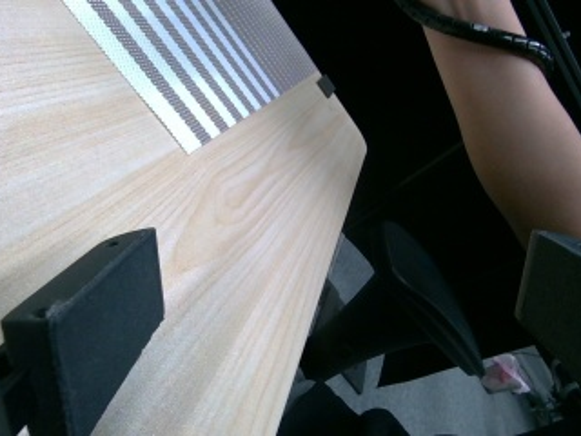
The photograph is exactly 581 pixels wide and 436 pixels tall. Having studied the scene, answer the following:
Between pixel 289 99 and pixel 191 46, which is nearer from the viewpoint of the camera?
pixel 191 46

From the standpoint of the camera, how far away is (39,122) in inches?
5.12

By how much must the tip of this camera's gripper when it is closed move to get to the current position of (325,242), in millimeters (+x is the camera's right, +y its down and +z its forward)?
(9, 8, 139)

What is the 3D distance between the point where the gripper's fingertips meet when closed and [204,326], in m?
0.06

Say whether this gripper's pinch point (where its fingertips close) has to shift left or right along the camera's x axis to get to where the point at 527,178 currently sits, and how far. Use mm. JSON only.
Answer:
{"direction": "right", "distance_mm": 169}

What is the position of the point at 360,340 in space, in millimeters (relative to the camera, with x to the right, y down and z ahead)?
(84, 146, 467)

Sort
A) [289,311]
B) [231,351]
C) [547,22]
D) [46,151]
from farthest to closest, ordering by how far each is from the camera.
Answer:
[547,22] > [289,311] > [231,351] > [46,151]

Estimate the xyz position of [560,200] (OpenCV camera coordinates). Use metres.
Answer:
(0.209, -0.013, 0.296)

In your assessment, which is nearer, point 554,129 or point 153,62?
point 153,62

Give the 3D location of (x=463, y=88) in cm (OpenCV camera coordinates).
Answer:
(12.8, -9.6, 28.4)

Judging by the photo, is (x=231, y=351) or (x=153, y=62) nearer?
(x=231, y=351)

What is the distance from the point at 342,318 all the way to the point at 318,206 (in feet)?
0.83

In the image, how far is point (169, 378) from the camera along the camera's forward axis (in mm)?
124

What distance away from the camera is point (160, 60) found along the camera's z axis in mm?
201

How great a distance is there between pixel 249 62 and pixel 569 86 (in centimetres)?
106.1

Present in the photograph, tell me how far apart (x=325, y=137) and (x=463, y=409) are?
224.3cm

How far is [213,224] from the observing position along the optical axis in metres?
0.17

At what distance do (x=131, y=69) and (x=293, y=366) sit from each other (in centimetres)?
15.0

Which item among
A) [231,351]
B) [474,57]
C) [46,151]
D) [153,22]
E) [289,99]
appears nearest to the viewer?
[46,151]

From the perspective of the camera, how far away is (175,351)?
0.425 ft

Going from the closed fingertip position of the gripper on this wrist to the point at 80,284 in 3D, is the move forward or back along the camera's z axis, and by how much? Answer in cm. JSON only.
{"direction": "back", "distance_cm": 4.6}

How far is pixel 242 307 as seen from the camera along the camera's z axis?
164 millimetres

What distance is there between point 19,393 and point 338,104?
43.1 centimetres

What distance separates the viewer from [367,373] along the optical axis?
1.51 m

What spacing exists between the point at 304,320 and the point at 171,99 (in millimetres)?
126

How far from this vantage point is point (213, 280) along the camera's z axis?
0.16 metres

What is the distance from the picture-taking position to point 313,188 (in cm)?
27.7
